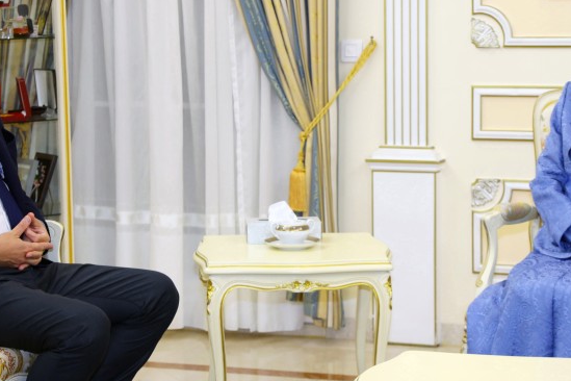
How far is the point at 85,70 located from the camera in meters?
5.28

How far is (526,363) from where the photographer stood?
8.93ft

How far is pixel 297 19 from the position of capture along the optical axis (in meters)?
4.87

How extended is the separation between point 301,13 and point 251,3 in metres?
0.23

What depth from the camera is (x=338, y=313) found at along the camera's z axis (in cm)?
498

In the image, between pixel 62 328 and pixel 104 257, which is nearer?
pixel 62 328

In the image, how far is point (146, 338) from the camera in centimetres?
336

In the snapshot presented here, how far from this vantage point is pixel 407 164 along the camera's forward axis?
4817 millimetres

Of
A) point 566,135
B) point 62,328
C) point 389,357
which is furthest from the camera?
point 389,357

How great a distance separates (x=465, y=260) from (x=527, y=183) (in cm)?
43

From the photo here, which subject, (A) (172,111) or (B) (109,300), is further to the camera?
(A) (172,111)

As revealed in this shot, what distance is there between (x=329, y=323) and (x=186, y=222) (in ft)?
2.61

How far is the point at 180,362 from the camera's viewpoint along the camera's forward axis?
479 centimetres

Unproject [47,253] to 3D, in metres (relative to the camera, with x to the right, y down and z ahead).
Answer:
(-0.71, 0.19, 3.52)

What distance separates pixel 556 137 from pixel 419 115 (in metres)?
1.17

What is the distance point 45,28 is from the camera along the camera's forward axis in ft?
16.6

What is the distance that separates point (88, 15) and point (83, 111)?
431 mm

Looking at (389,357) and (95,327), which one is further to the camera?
(389,357)

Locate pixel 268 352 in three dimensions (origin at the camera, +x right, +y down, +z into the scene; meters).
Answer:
(-0.07, 0.68, 4.91)

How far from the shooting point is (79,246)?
5.35 meters

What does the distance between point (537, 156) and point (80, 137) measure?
7.51ft

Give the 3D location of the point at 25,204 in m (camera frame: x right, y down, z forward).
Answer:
(-0.76, 0.04, 3.48)

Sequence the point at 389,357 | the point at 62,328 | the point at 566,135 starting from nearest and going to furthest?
the point at 62,328 → the point at 566,135 → the point at 389,357
